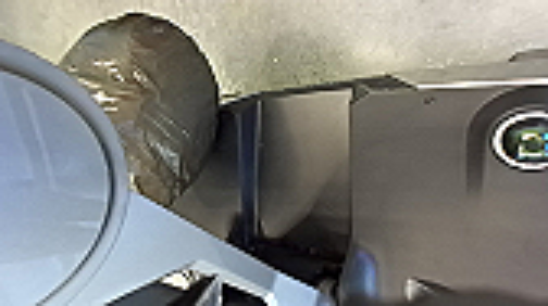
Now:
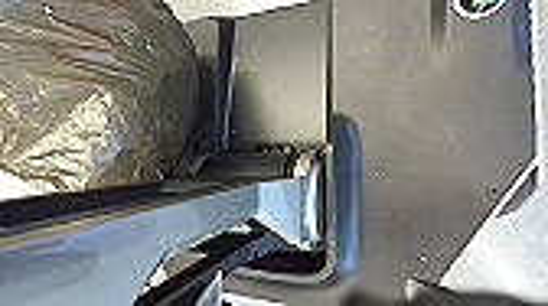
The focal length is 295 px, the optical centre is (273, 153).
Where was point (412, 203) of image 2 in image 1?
out of view
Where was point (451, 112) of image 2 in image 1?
[486, 270]
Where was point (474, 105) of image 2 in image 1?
[515, 270]
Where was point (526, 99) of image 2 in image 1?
out of view
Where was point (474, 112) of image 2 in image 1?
[515, 278]
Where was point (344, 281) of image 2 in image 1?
out of view
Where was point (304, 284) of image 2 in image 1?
out of view
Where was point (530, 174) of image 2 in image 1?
out of view
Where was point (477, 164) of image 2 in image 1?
out of view
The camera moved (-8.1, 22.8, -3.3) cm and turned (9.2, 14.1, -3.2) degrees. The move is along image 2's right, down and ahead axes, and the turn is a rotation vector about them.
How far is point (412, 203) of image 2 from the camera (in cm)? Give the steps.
Match in image 1: out of view, so can't triangulate
Depth ≈ 35.3 cm
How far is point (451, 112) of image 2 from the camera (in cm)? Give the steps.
Match in image 1: (486, 270)
Lens distortion: small
Without the rotation = (486, 270) rotated by (-9.2, -14.1, 3.2) degrees = (395, 318)
Parallax in y = 318 − 112 = 206 px
Pixels from centre = 318 − 153 = 165 px
Depth = (focal length × move down − pixels from centre × move ahead) ÷ parallax = (295 × 22.8 − 165 × (-3.3)) ÷ 206 = (6726 − (-544.5)) ÷ 206 = 7270.5 ÷ 206 = 35.3 cm
